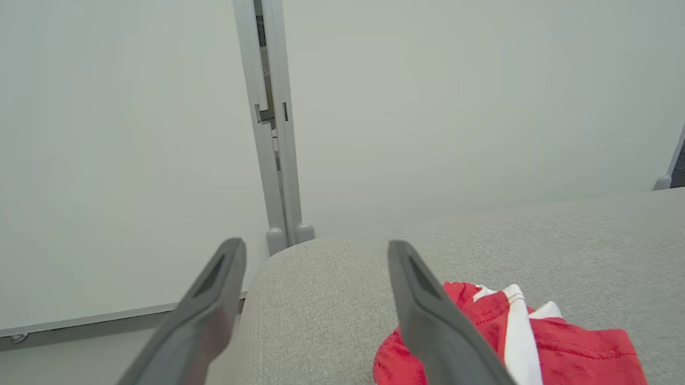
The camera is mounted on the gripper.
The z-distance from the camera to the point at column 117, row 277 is 0.738 metres.
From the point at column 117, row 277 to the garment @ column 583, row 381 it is 0.836 metres.
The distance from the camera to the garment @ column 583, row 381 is 0.202 metres.
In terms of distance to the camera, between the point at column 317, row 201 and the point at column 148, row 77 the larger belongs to the point at column 317, row 201.
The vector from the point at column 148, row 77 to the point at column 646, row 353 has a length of 0.754 metres.
